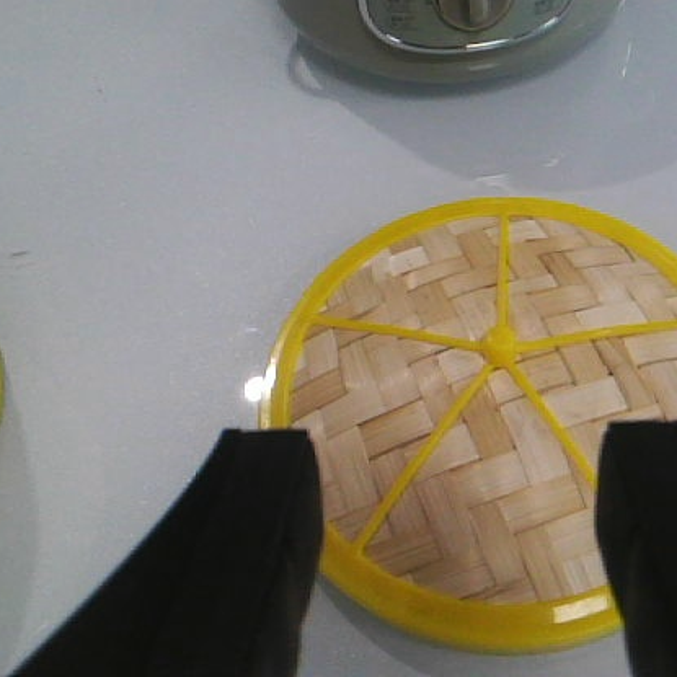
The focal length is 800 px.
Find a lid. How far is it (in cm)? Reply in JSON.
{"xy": [508, 416], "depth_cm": 33.9}
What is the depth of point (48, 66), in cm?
55.0
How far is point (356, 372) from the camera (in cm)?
36.6
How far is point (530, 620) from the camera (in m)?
0.30
